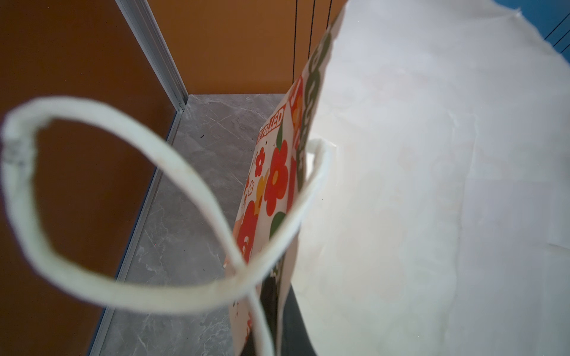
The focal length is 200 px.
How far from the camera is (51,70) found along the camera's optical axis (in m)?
0.283

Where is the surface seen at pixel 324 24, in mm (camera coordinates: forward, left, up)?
(461, -105, 325)

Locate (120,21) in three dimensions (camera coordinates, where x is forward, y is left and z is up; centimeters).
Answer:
(40.4, 31.9, 29.0)

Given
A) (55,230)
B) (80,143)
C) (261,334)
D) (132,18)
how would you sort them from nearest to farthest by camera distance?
(261,334) < (55,230) < (80,143) < (132,18)

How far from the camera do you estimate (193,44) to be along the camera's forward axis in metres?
0.496

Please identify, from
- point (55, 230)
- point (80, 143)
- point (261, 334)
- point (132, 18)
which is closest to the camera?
point (261, 334)

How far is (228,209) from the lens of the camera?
41.3cm

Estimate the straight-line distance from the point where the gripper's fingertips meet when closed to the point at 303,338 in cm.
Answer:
3.4

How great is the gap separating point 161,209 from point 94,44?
0.299 m

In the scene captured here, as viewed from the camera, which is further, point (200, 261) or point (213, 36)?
point (213, 36)

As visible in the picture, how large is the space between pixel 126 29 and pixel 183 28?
0.114 metres

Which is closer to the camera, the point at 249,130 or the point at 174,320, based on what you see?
the point at 174,320

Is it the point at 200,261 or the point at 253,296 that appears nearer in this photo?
the point at 253,296

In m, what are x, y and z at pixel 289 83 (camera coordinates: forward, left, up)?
(0.582, -0.031, 0.249)

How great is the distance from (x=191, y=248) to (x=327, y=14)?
543 millimetres

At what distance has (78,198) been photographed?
316 millimetres

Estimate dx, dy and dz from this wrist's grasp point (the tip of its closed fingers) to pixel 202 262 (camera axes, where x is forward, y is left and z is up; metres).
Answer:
(0.269, 0.138, -0.099)

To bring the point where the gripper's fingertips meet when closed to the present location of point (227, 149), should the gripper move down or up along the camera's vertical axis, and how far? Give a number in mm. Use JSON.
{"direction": "up", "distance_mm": 109}

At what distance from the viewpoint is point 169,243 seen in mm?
383

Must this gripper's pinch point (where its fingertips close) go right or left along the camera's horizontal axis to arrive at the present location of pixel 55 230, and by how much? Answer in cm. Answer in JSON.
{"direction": "left", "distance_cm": 31.7}

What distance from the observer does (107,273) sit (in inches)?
13.81

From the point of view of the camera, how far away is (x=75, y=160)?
1.034 feet

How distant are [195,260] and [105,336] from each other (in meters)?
0.161

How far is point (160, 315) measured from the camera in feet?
1.070

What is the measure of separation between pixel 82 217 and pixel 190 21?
429 millimetres

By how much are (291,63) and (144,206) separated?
48.1cm

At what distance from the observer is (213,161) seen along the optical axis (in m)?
0.473
